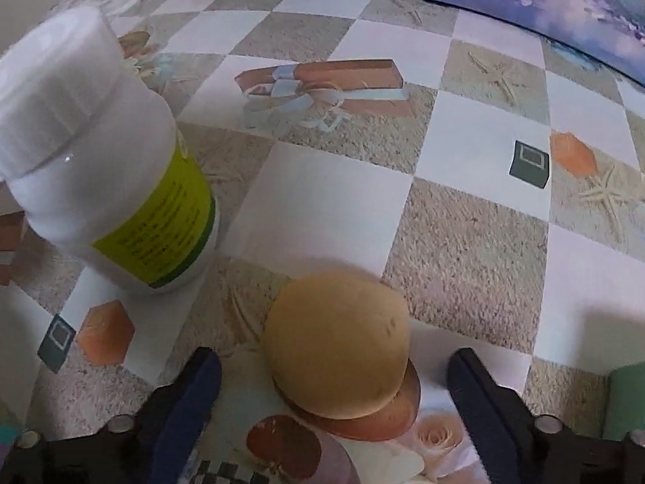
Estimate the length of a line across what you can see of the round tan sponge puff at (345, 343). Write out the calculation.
Real size ≈ 4.7 cm
Edges: (265, 323), (407, 360)
Size in the image = √((407 − 265)² + (360 − 323)²) = 147 px
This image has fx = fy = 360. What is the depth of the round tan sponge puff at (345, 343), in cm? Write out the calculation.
Distance from the camera = focal length × real size ÷ size in the image = 360 × 4.7 ÷ 147 = 11.5 cm
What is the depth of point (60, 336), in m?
0.129
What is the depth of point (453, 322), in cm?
12.4
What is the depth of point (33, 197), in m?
0.065
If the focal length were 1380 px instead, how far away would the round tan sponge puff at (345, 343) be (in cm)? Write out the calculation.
Distance from the camera = focal length × real size ÷ size in the image = 1380 × 4.7 ÷ 147 = 44.1 cm
